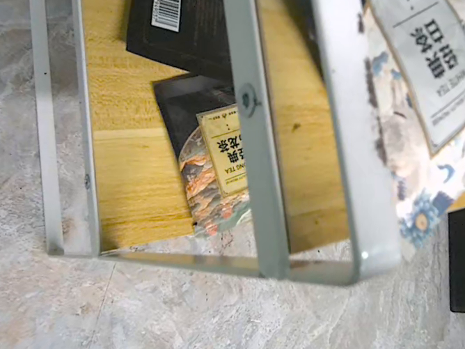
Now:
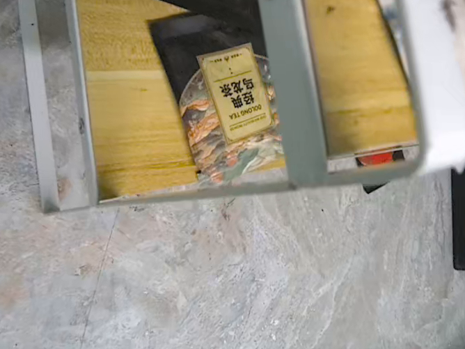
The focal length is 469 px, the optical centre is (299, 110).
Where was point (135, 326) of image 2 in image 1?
out of view
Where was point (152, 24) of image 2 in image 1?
[155, 85]
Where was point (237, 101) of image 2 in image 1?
[233, 156]
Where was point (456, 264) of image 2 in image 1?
[453, 306]
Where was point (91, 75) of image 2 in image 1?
[98, 133]
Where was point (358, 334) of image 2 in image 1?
out of view
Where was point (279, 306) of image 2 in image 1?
[274, 347]
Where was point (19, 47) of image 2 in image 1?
[32, 94]
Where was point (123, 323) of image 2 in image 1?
out of view
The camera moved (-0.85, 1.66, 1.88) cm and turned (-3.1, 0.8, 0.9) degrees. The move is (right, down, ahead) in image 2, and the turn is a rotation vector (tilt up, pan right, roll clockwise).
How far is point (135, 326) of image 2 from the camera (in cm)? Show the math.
Match in image 1: out of view, so can't triangulate
Depth ~ 37.5 cm
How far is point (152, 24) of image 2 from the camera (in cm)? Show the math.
Match in image 1: (155, 85)
Lens distortion: small, but non-square pixels can throw off triangulation
Depth ~ 25.4 cm
